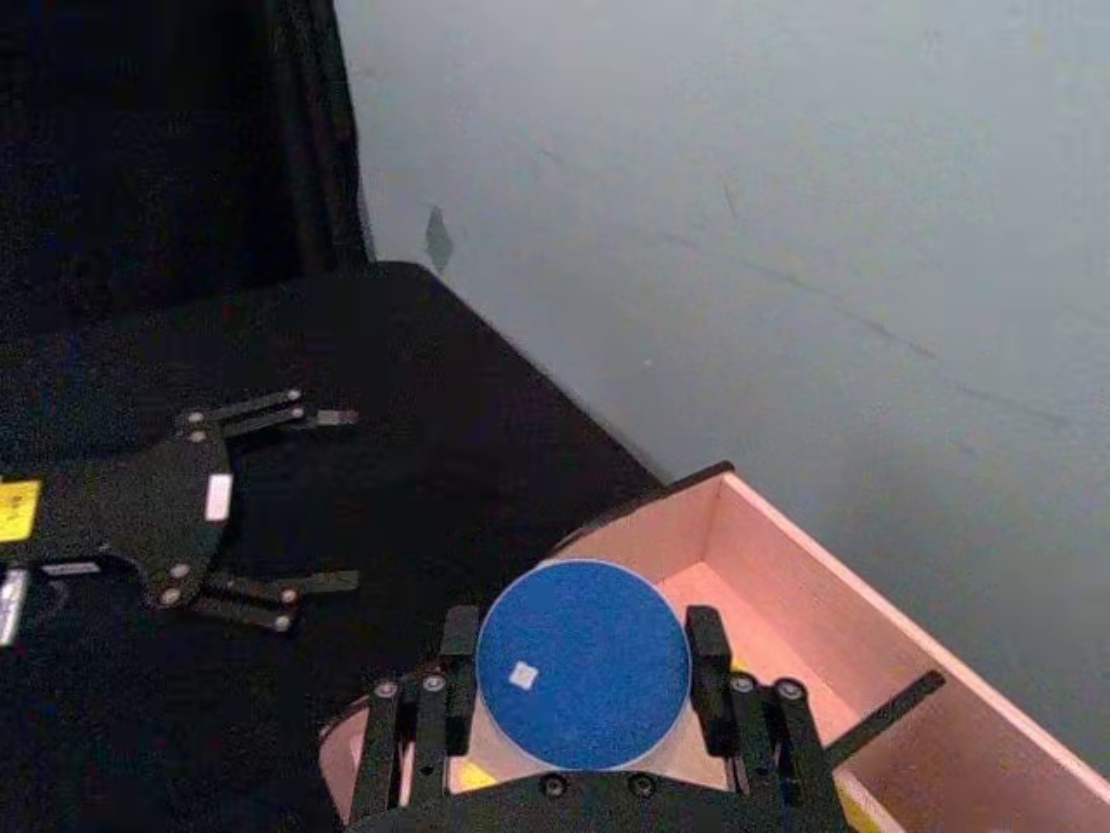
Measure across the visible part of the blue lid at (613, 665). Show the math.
True size ≈ 4.7 cm
Edge pixels: (476, 665), (689, 665)
Size in pixels = 689 − 476 = 213 px
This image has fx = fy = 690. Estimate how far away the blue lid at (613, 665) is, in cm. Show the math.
Depth = focal length × true size / size in pixels = 690 × 4.7 / 213 = 15.2 cm
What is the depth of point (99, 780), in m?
0.316
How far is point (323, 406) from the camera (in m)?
0.559
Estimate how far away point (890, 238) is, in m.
0.289
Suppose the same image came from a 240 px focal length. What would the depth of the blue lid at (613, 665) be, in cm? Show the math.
Depth = focal length × true size / size in pixels = 240 × 4.7 / 213 = 5.3 cm
